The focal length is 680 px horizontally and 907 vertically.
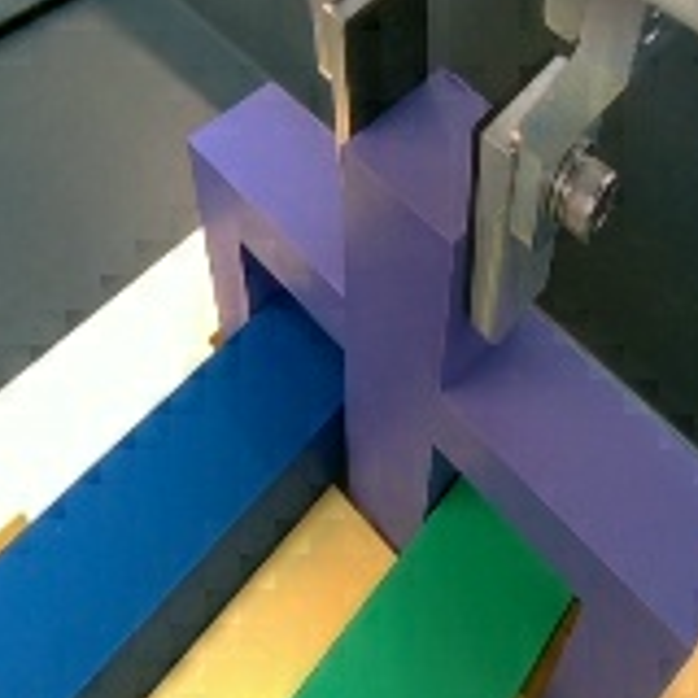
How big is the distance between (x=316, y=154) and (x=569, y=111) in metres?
0.09

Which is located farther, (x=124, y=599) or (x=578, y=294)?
(x=578, y=294)

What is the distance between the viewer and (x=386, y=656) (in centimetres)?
15.8

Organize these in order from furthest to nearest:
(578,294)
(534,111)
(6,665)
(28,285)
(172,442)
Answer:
(28,285)
(578,294)
(172,442)
(6,665)
(534,111)

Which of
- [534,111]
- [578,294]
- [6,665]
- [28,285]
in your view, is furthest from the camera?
[28,285]

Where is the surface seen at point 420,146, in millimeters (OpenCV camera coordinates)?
(14, -30, 133)

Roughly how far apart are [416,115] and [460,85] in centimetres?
1.3

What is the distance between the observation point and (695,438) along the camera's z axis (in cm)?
27.8

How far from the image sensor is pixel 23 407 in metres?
0.23

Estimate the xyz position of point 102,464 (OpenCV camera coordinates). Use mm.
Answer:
(-65, 23, 185)

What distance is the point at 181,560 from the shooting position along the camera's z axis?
0.567 feet

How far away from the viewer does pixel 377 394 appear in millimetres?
165

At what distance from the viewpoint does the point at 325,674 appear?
0.513 ft

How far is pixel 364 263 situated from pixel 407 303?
1.3 cm

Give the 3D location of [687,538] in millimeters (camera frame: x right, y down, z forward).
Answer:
(66, 28, 126)

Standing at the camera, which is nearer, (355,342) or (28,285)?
(355,342)

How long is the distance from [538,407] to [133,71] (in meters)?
0.34

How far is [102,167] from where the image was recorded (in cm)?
36.6

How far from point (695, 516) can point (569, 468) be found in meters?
0.03

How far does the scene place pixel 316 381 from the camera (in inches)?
7.83

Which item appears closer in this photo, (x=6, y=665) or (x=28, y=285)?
(x=6, y=665)

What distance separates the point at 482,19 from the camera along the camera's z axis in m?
0.30
